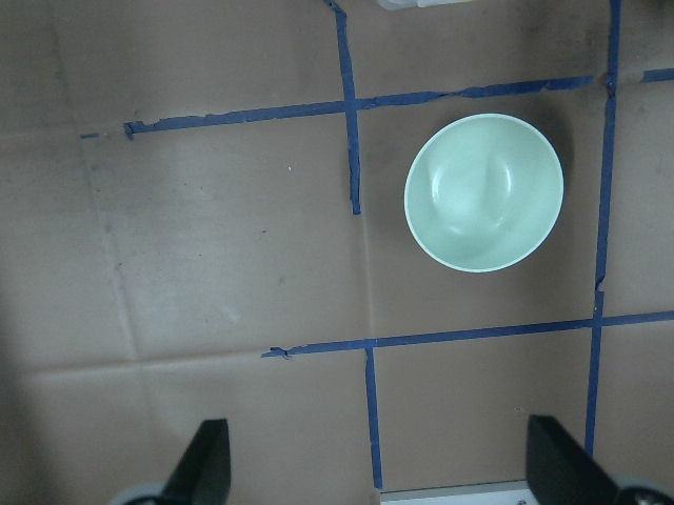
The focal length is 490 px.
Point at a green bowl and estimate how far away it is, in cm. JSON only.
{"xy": [486, 181], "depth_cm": 46.0}
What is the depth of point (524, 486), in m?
0.557
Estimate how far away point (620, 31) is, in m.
0.428
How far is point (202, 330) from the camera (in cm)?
50.2
